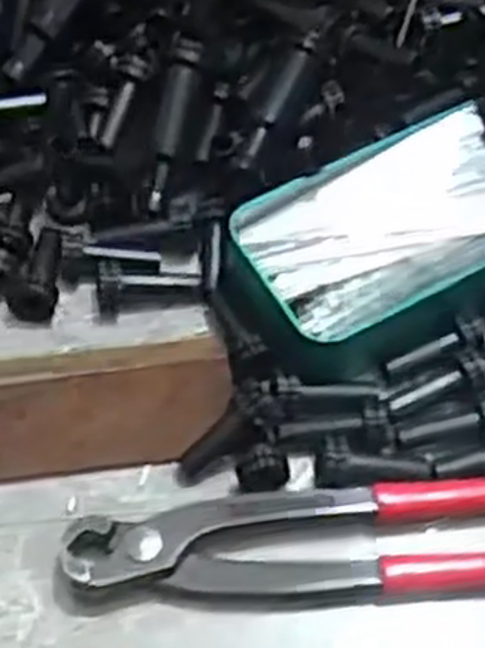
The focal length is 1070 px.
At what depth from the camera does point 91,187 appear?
42.5 cm

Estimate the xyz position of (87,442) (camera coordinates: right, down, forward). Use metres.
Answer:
(-0.052, 0.040, 0.361)

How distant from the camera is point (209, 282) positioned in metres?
0.407

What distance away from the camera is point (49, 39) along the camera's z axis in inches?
17.14

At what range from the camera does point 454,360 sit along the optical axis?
1.257 feet

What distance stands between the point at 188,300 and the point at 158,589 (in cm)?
11.5

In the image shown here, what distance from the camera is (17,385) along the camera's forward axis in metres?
0.354

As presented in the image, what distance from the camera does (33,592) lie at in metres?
0.345

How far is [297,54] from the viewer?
0.423 meters

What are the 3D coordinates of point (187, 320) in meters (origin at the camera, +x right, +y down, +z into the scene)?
(-0.021, -0.001, 0.404)

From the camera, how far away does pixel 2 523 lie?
1.182 feet

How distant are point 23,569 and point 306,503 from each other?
96 millimetres

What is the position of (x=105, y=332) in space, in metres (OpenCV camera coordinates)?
(-0.051, 0.003, 0.403)

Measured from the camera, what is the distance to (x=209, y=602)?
1.115 ft

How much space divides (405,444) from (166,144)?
15.1cm

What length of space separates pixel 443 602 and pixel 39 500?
0.461ft
